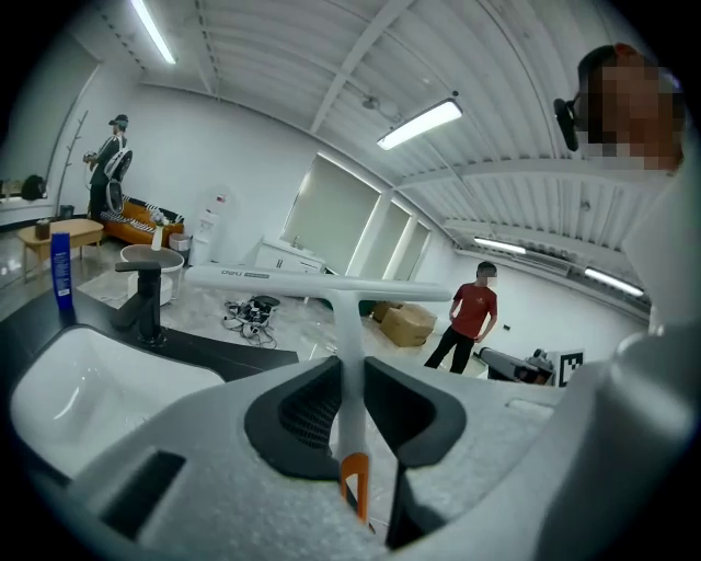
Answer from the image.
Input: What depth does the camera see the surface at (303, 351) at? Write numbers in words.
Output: one hundred sixty-one centimetres
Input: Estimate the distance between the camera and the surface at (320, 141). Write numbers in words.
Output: two hundred forty-nine centimetres
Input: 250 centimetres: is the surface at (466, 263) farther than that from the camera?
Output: yes
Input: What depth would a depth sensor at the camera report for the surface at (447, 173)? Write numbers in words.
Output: two hundred ten centimetres
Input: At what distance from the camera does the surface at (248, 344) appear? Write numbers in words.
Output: one hundred thirty centimetres
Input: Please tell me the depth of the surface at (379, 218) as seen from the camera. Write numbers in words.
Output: three hundred forty-nine centimetres
